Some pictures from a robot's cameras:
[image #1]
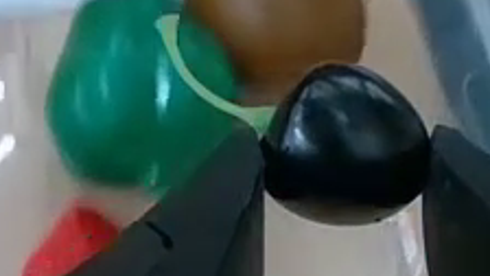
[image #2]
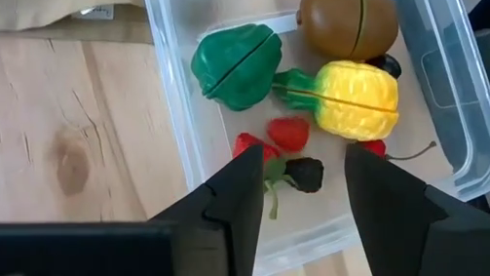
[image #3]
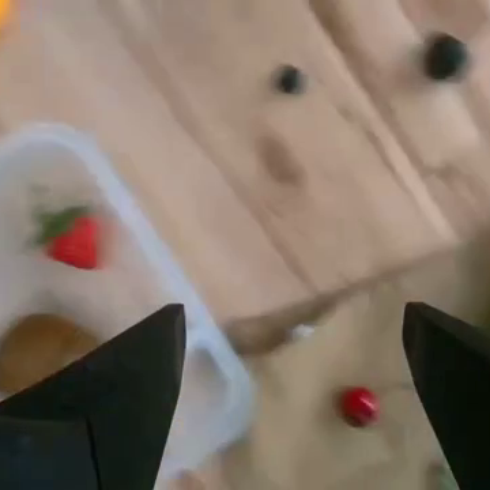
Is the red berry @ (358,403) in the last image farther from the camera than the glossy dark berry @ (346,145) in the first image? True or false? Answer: true
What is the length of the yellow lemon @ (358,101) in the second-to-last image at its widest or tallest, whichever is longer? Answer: 0.070 metres
